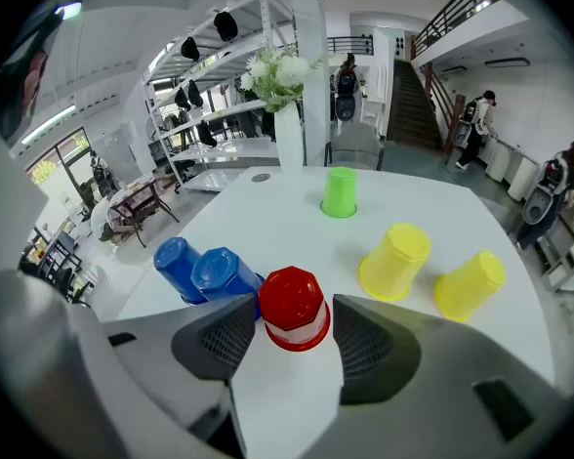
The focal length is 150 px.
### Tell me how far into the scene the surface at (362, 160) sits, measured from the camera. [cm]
125.5 centimetres

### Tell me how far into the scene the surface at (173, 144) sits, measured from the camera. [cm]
377.2 centimetres

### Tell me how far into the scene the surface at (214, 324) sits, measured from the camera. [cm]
5.8 centimetres

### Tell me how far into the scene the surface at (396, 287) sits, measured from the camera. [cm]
13.4 centimetres

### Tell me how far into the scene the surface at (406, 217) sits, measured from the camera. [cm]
24.1 centimetres

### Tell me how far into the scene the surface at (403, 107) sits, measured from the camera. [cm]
202.7 centimetres

